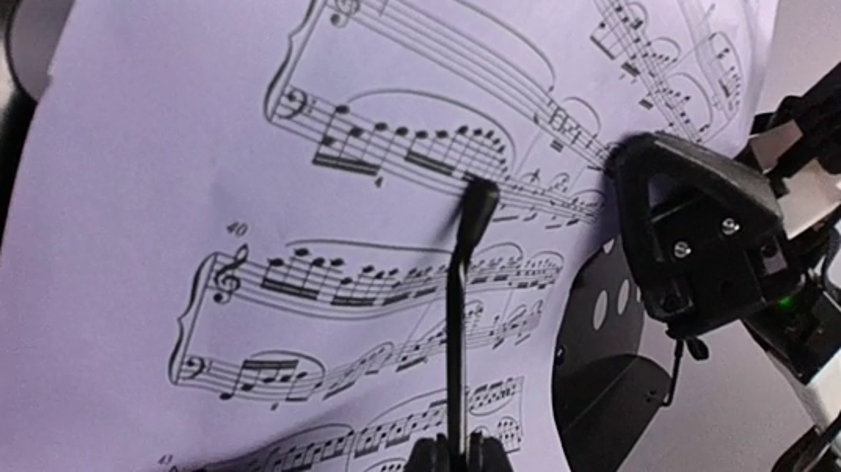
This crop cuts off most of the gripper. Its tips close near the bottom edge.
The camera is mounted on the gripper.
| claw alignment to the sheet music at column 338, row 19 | Left: 0.7 inches; up: 3.0 inches. |
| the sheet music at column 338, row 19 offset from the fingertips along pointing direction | 0.7 inches. |
